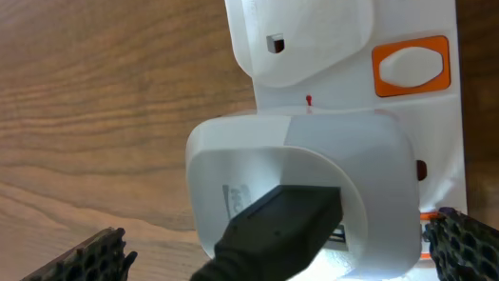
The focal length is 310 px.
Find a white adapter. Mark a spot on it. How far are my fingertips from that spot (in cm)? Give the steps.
Where the fingertips would meet: pixel (264, 246), depth ≈ 9.5 cm
White adapter: pixel (342, 28), depth ≈ 9.3 cm
Ahead = object depth - fingertip depth = 9.3 - 9.5 = -0.2 cm
Right of the fingertips ≈ 2.4 cm
Down from the fingertips ≈ -6.6 cm
Distance = √(ahead² + right² + down²) = √((-0.2)² + 2.4² + (-6.6)²) = 7.0 cm
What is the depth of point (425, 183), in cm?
9.5
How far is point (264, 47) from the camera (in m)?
0.105
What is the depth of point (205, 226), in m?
0.097
